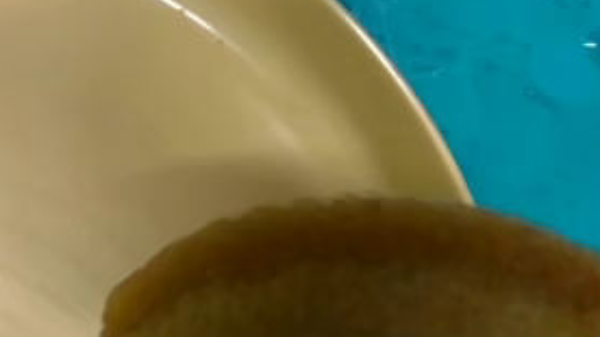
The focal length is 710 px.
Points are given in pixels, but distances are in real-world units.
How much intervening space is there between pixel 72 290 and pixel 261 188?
3.5 centimetres

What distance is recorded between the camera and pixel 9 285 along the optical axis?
114mm

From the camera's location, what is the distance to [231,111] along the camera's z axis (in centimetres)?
11.6

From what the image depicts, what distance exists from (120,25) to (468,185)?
65 millimetres

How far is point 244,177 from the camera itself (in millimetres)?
118

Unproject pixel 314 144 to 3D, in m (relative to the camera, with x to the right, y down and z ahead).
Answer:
(0.003, -0.004, 0.120)

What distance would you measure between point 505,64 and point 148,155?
0.210 ft

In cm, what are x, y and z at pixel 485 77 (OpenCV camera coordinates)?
(3.3, -1.6, 12.5)

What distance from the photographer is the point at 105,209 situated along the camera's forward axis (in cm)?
11.5

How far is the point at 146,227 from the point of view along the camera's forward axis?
0.12 m

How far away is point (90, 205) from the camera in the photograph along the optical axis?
11.5 centimetres

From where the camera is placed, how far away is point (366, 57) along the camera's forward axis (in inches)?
4.51

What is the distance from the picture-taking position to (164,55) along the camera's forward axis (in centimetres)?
11.3

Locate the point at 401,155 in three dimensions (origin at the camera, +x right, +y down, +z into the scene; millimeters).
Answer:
(17, -2, 117)

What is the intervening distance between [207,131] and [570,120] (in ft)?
0.22

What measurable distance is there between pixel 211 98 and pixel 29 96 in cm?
2.8

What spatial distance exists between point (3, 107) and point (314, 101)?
48mm

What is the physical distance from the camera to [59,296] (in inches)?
4.56
